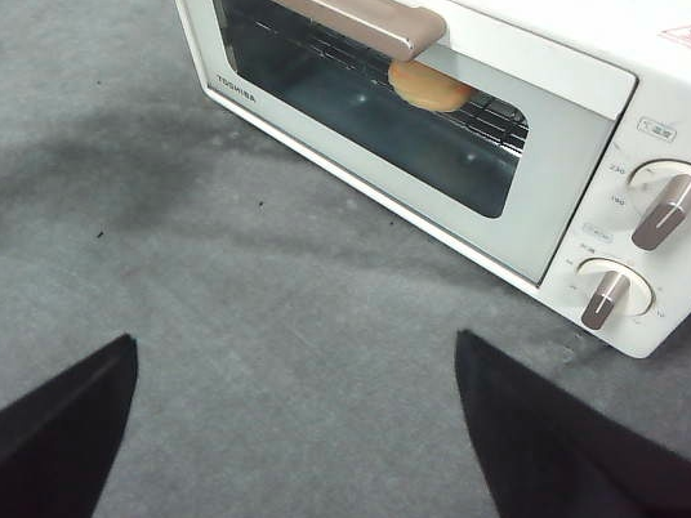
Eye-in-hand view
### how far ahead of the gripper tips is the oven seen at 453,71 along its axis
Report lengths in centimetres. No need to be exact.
That'd be 18 cm.

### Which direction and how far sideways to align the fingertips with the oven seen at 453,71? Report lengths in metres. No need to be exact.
Should be 0.07 m right.

